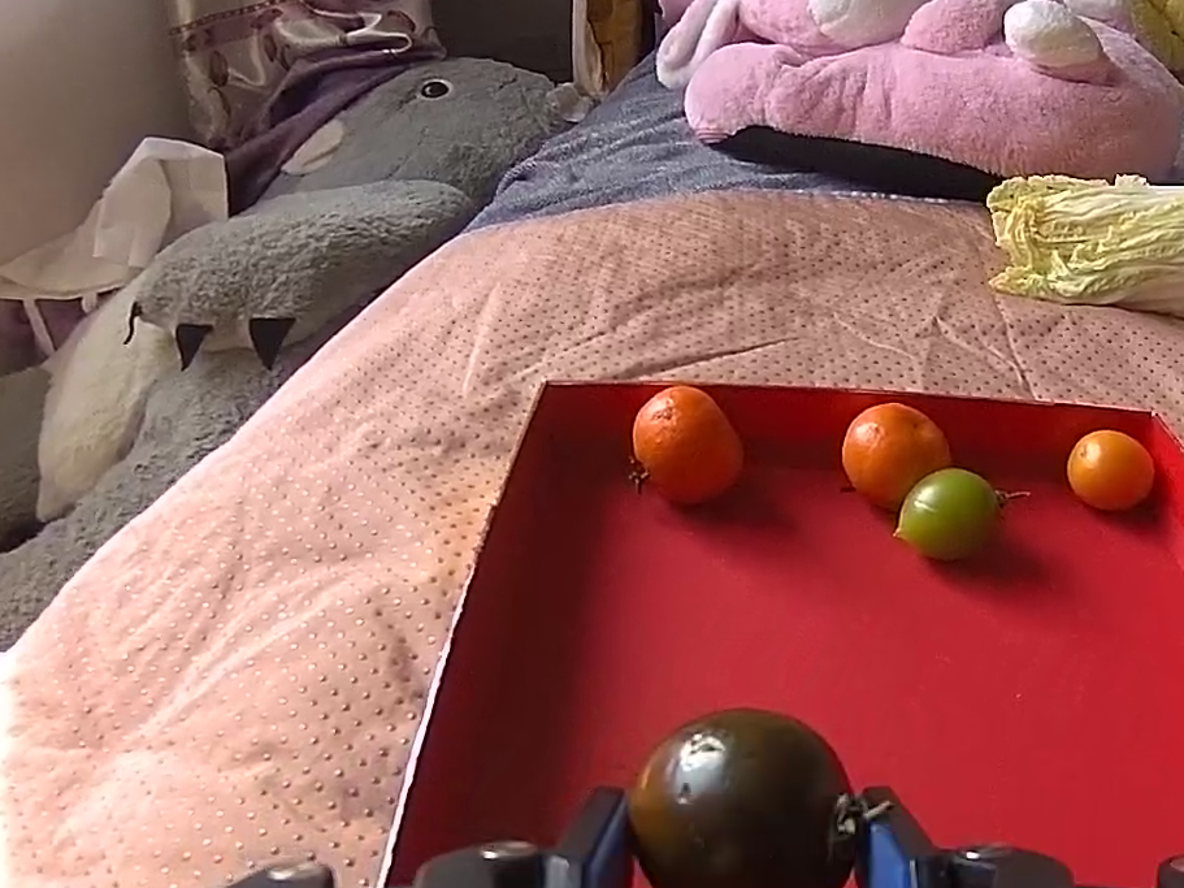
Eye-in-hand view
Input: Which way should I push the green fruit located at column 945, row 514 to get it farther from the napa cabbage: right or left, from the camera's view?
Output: Left
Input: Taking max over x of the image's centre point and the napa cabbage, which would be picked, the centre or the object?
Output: The object
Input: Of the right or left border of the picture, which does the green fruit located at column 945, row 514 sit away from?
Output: Left
